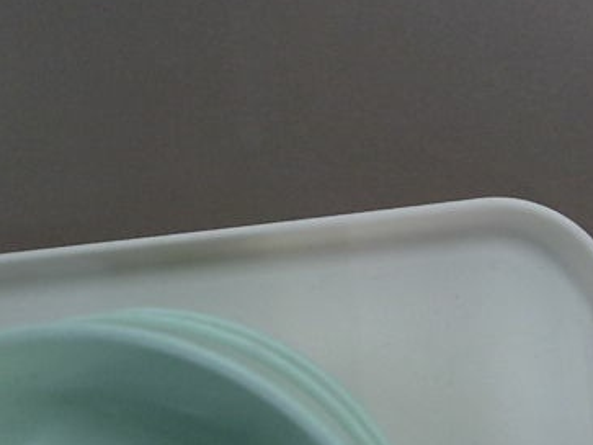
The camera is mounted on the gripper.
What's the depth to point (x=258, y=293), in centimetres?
It's roughly 23.2 cm from the lens.
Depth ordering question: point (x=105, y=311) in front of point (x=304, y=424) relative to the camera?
no
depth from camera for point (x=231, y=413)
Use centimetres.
I'd say 20.5 cm.
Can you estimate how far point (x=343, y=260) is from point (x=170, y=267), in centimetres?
The distance is about 5.4 cm.
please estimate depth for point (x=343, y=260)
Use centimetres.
Estimated at 22.7 cm.
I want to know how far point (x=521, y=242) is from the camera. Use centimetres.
Somewhere near 21.5 cm.
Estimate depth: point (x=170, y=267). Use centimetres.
It's roughly 23.8 cm from the lens.
